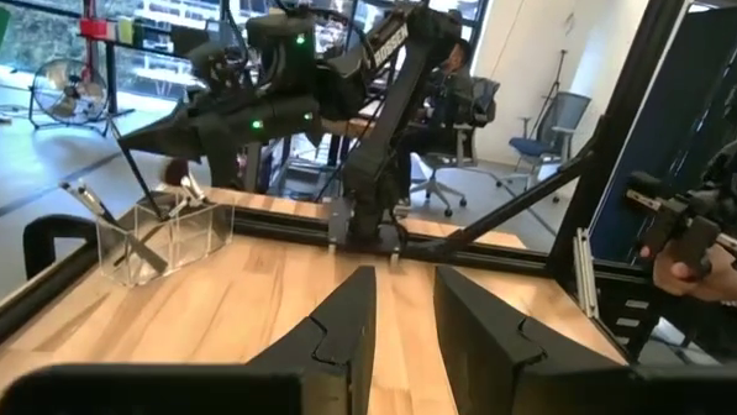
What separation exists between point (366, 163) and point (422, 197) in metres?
2.732

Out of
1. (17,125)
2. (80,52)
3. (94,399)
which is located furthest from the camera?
(80,52)

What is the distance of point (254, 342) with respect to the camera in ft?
1.455

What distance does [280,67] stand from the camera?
1.404 feet

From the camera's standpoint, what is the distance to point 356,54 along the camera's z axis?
0.528 metres

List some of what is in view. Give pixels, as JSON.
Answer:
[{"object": "clear container", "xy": [164, 237]}]

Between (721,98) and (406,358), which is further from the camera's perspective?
(721,98)

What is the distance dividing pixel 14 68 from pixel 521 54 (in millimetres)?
4924

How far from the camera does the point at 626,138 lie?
63.2 centimetres

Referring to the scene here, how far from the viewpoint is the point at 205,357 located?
0.411m

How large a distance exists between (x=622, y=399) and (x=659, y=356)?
2.566 metres

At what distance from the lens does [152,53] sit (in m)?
3.702

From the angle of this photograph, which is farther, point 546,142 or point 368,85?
point 546,142

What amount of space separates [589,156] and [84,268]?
747 mm

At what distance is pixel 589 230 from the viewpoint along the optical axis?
27.21 inches

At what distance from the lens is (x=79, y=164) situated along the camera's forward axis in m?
2.859

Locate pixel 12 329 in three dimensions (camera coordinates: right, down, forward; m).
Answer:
(-0.352, 0.121, 0.392)

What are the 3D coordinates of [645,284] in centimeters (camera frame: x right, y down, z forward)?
(51.6, 14.4, 73.3)
